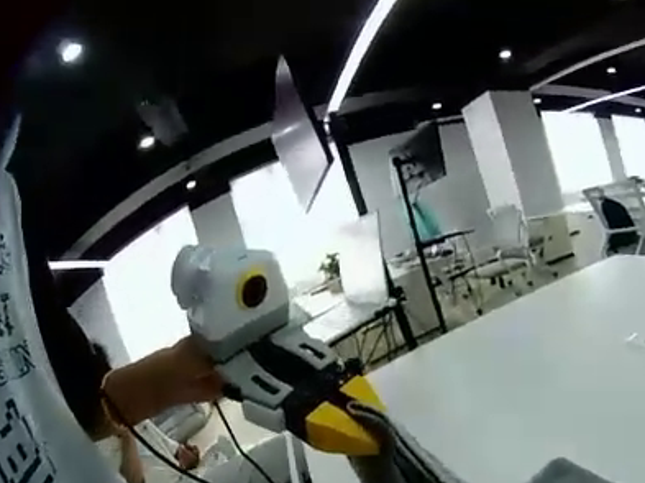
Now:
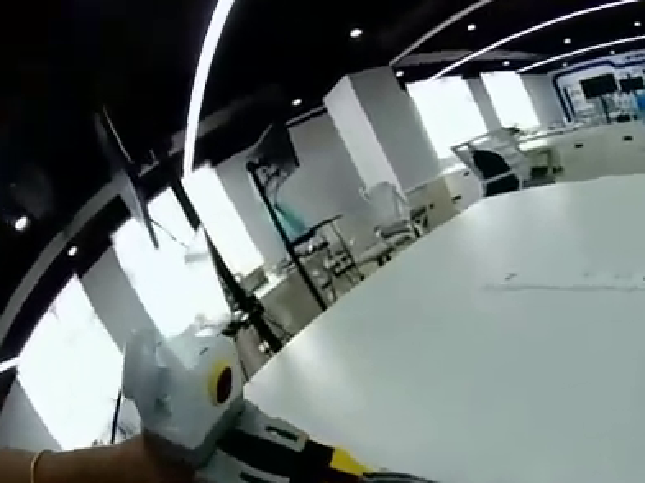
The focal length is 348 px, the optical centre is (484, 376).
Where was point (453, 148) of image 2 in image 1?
[585, 192]
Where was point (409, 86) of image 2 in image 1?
[544, 114]
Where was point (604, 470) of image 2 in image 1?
out of view
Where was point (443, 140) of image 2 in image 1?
[570, 176]
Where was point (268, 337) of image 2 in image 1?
[405, 327]
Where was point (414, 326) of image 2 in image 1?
[569, 359]
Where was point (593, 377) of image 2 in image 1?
out of view
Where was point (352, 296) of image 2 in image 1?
[499, 315]
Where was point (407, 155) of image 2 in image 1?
[534, 183]
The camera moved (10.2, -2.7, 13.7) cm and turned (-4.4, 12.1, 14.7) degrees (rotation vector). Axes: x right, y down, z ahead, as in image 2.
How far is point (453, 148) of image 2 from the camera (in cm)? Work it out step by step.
In image 1: (585, 192)
Lens distortion: too large to triangulate
Estimated depth ≈ 208.3 cm
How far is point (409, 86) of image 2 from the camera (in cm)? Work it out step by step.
In image 1: (544, 114)
Lens distortion: too large to triangulate
Estimated depth ≈ 394.5 cm
